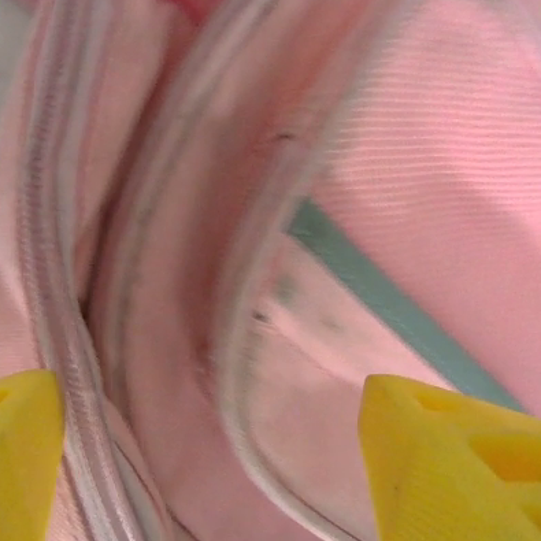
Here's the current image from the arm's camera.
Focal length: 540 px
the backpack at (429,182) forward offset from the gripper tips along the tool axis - 7.7 cm
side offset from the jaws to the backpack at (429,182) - 6.3 cm right
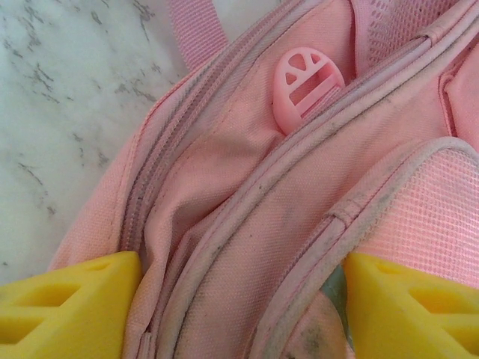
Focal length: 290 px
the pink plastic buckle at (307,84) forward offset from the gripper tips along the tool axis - 4.2 cm
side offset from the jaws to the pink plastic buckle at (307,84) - 2.3 cm right
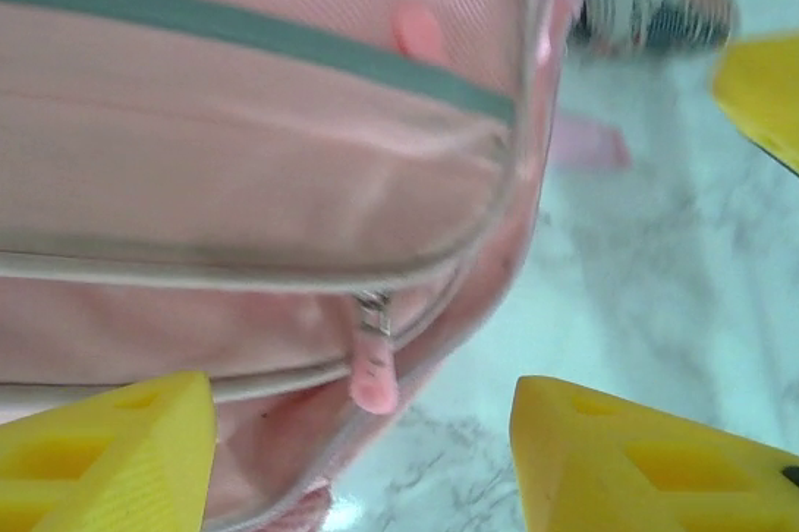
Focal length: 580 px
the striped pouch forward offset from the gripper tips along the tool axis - 26.4 cm
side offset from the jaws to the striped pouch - 15.4 cm right
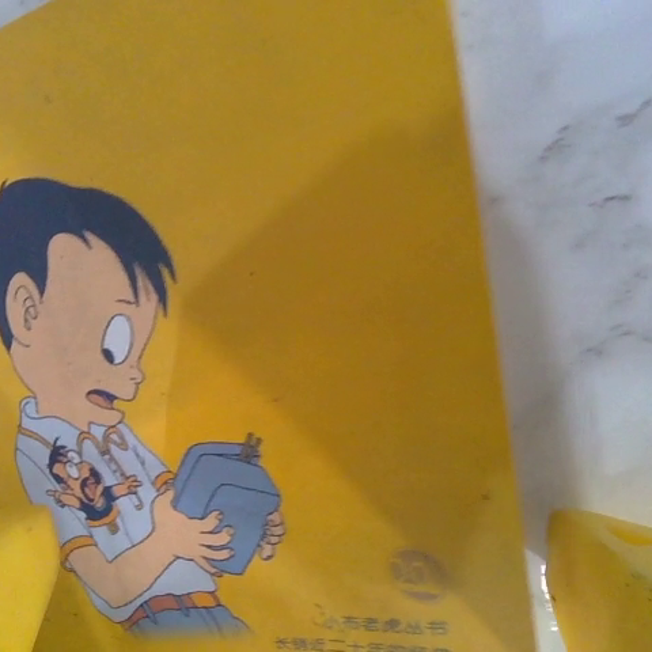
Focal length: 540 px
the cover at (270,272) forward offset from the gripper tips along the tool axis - 2.7 cm
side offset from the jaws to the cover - 0.6 cm left
